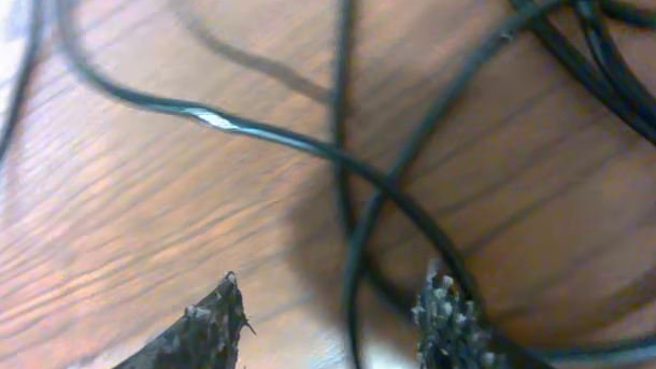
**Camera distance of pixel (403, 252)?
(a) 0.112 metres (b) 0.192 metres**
a

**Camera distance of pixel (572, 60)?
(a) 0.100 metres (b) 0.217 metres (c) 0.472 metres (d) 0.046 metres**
a

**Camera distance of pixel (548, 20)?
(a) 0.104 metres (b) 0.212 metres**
a

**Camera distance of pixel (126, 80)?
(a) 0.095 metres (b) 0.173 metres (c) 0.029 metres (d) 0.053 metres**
b

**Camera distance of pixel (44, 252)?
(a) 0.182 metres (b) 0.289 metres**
a

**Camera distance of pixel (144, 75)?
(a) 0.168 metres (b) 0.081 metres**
a

